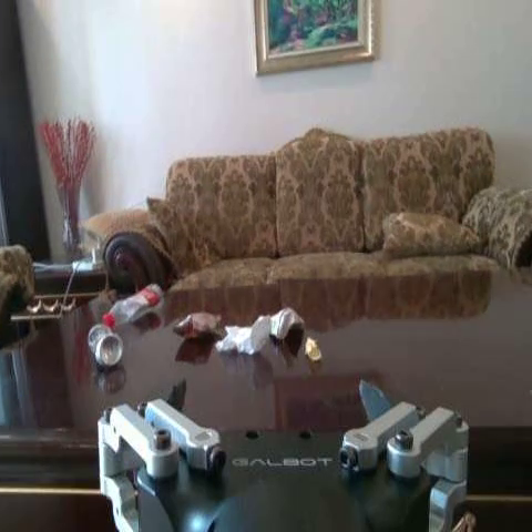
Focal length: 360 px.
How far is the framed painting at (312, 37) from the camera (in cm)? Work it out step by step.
Physical span ≈ 78.0 cm
Opposite edges: (256, 37), (374, 37)
Apparent span = 374 − 256 = 118 px
Distance = focal length × physical span ÷ apparent span = 360 × 78.0 ÷ 118 = 238.0 cm
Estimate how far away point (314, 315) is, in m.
0.94
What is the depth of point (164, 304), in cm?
116.9
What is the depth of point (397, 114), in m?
2.41
